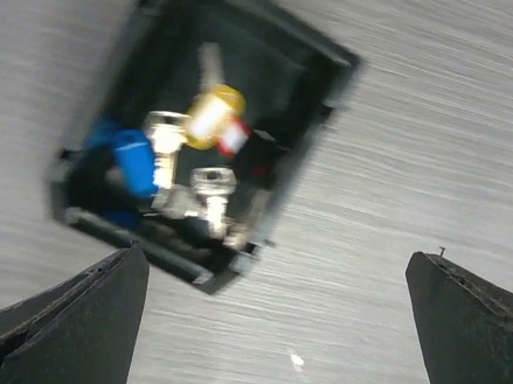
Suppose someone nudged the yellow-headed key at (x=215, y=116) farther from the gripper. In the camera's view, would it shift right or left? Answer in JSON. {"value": "left"}
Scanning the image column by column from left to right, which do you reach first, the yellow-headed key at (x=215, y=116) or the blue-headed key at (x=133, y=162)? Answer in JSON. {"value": "the blue-headed key"}
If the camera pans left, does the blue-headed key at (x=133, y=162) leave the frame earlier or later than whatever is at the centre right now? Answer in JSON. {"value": "later"}
